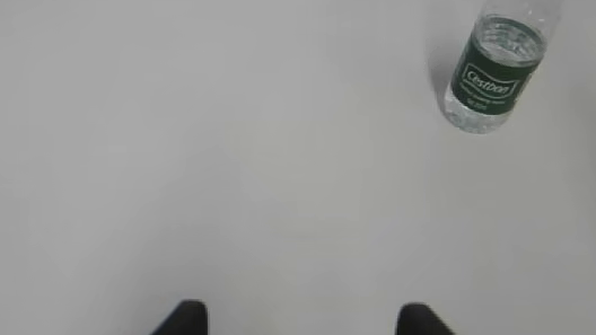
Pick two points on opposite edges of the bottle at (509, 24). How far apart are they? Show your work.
Real span: about 5.5 cm
Edges: (481, 12), (548, 41)
Apparent span = sqrt((548 - 481)^2 + (41 - 12)^2) = 73 px
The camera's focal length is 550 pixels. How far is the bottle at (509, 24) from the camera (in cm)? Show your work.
Depth = focal length * real span / apparent span = 550 * 5.5 / 73 = 41.4 cm
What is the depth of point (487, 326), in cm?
36.9
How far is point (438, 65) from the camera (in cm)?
54.5
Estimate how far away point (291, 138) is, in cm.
46.5
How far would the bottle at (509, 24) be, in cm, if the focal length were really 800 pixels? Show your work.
Depth = focal length * real span / apparent span = 800 * 5.5 / 73 = 60.3 cm
